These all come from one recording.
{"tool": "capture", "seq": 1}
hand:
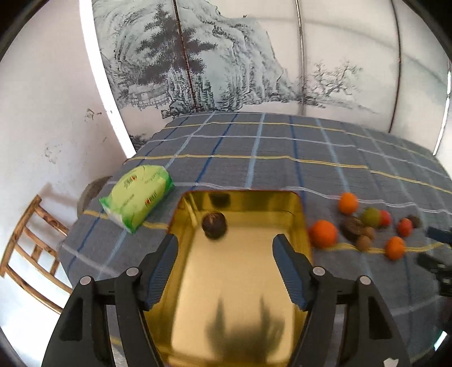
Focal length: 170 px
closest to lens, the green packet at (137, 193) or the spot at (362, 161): green packet at (137, 193)
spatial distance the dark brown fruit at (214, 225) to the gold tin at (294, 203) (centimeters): 12
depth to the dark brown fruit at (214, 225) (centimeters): 25
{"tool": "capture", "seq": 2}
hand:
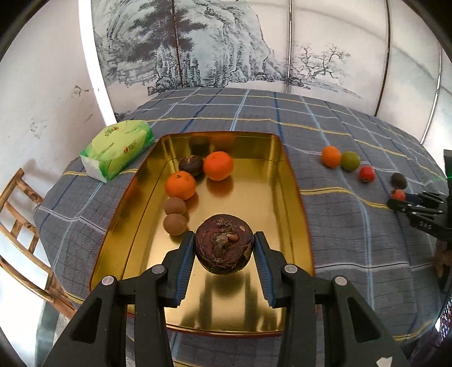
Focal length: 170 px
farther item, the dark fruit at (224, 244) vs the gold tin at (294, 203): gold tin
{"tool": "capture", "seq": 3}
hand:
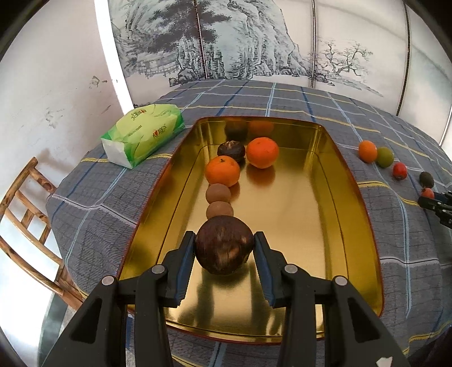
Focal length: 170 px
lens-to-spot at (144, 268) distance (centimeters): 12
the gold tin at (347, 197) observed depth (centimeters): 14
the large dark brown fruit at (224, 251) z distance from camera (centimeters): 9
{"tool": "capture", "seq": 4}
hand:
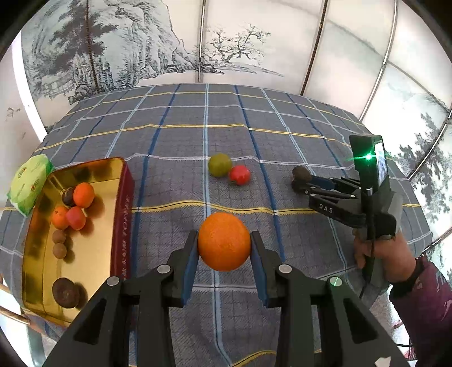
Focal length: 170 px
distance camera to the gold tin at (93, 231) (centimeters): 20
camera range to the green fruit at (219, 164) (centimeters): 26
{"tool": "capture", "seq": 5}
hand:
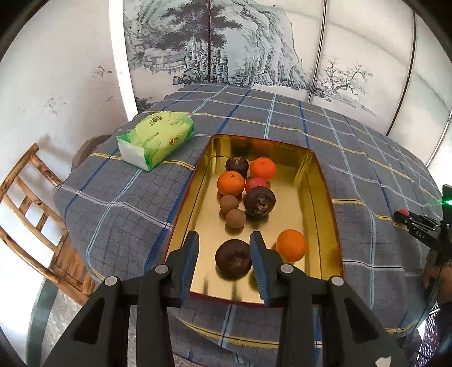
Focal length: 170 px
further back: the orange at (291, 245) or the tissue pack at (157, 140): tissue pack
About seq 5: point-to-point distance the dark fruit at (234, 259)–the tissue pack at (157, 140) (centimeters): 22
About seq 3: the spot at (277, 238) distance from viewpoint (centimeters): 15
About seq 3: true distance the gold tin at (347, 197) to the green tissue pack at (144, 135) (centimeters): 27
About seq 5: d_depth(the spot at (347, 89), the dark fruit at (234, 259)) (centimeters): 40
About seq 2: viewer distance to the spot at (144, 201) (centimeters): 20
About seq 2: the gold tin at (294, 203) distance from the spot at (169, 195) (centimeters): 14
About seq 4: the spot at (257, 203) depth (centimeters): 25
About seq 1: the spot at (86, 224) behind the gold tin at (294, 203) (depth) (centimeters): 6
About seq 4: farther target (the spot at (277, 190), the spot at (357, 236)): spot at (277, 190)
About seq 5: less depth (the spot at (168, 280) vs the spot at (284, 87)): spot at (168, 280)
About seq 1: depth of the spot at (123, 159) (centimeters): 101
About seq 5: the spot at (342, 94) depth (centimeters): 59
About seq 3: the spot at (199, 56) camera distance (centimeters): 61
